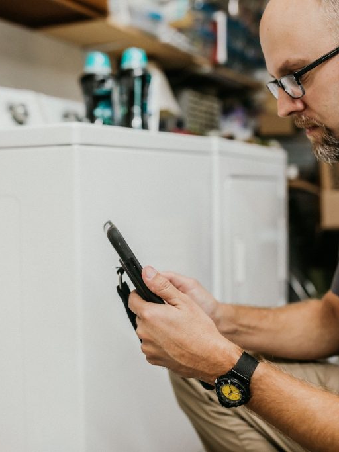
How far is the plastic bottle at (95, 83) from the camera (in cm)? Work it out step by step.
Edges: (96, 50), (99, 122)
True size ≈ 19.5 cm
Apparent size = √((99 - 96)² + (122 - 50)²) = 72 px
Focal length ≈ 560 px
Distance = focal length × true size / apparent size = 560 × 19.5 / 72 = 151.7 cm
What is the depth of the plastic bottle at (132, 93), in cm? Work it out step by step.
Edges: (133, 47), (133, 127)
True size ≈ 22.2 cm
Apparent size = 127 - 47 = 80 px
Distance = focal length × true size / apparent size = 560 × 22.2 / 80 = 155.4 cm
